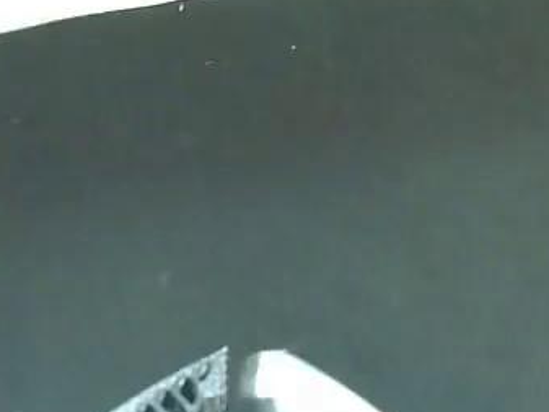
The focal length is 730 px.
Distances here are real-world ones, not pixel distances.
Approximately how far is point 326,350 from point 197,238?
8.0 centimetres

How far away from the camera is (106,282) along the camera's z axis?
337 millimetres

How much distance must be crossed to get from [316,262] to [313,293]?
1.5 cm

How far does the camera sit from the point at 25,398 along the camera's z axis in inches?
12.51

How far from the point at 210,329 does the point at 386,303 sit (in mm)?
78

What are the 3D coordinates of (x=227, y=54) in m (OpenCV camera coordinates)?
(-0.024, -0.077, 0.384)

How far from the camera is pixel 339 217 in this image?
1.113 ft

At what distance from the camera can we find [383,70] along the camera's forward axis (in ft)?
1.216

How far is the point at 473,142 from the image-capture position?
348 mm

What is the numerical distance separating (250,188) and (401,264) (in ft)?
0.264

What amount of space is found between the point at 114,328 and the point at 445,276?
0.488ft

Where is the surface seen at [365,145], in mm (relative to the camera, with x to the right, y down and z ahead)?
(44, -29, 354)

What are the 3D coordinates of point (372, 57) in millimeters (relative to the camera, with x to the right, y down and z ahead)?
(49, -74, 375)

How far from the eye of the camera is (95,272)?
340 mm

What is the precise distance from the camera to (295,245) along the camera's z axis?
335mm

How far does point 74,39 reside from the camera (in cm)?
39.8

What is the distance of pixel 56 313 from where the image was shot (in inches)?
13.12

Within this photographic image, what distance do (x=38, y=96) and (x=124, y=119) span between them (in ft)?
0.160
